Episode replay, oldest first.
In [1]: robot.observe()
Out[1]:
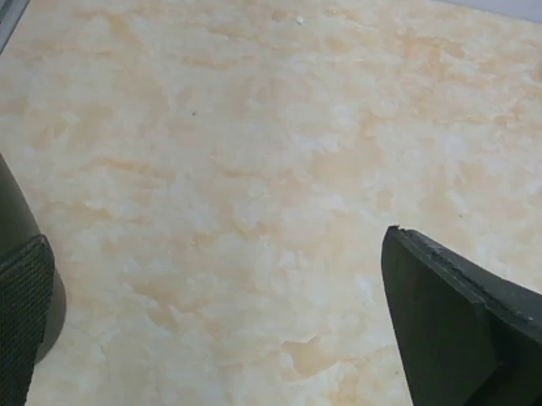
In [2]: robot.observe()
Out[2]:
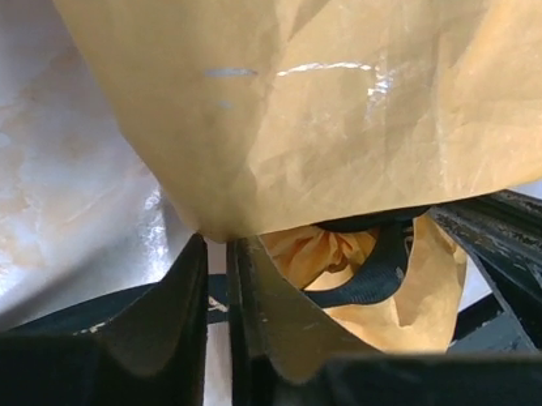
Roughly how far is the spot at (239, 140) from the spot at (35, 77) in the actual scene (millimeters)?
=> My estimate is 53 mm.
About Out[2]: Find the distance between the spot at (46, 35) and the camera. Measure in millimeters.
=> It's 127 mm away.
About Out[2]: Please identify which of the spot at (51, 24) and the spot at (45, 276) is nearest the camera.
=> The spot at (51, 24).
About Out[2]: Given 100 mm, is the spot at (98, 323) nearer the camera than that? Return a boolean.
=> true
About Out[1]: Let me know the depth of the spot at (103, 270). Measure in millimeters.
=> Approximately 435 mm.
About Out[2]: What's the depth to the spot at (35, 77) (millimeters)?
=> Approximately 131 mm.
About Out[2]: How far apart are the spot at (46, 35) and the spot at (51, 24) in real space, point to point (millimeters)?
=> Best guess: 3 mm.
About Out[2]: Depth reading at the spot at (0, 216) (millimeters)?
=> 149 mm, roughly.
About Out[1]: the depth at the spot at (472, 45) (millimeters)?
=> Estimated at 657 mm.
